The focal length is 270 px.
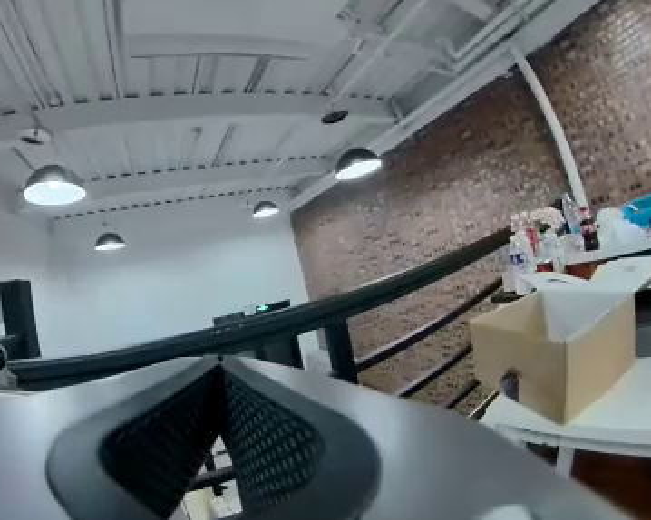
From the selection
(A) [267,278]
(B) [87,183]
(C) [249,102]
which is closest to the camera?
(C) [249,102]

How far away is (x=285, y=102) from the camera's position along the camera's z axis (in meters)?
2.841

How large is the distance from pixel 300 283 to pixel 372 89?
477.9cm

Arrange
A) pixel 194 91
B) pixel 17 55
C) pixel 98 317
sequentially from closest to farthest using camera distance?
1. pixel 17 55
2. pixel 194 91
3. pixel 98 317

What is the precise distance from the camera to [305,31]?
65.69 inches

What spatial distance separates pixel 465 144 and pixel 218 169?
12.018 feet

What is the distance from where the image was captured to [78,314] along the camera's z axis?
13.146ft

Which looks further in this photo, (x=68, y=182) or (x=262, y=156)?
(x=262, y=156)

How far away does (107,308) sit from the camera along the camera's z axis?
4.380 metres

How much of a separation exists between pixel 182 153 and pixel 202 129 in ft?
2.220

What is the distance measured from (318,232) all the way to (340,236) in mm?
763

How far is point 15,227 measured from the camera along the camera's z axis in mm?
2368

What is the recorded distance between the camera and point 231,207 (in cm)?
612.4

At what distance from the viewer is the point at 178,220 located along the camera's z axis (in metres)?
5.371

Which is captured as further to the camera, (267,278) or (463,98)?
(267,278)

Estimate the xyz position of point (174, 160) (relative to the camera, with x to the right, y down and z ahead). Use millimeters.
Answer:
(-2199, -1509, 3531)

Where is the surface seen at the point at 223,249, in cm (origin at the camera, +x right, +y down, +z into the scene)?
(-225.3, -21.7, 593.8)

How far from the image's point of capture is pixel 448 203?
146.28 inches

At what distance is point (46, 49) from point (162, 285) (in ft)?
16.055

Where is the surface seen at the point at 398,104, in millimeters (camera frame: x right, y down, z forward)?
(1192, -2222, 3867)

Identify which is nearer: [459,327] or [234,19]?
[234,19]

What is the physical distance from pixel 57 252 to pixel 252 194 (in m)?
4.734

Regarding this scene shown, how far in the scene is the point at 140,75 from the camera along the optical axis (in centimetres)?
171.4
